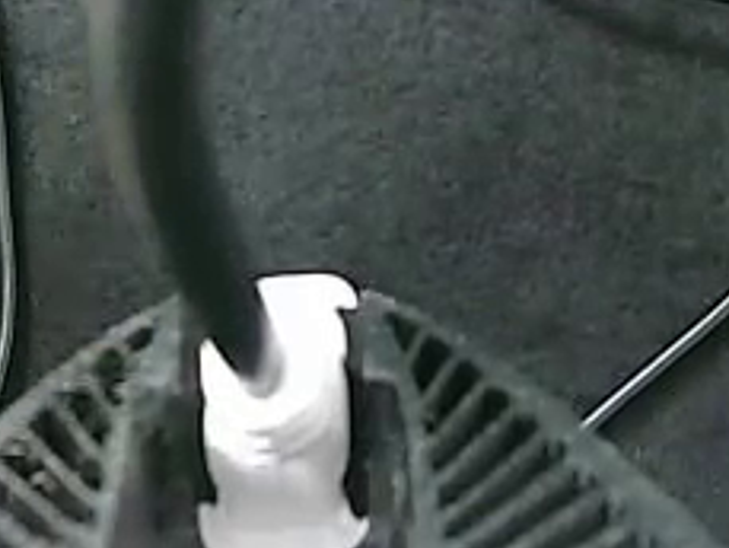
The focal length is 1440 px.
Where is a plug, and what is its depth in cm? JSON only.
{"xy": [278, 438], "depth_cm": 12.3}
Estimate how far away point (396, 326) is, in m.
0.13
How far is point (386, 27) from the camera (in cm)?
25.1
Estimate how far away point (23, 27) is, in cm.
25.7
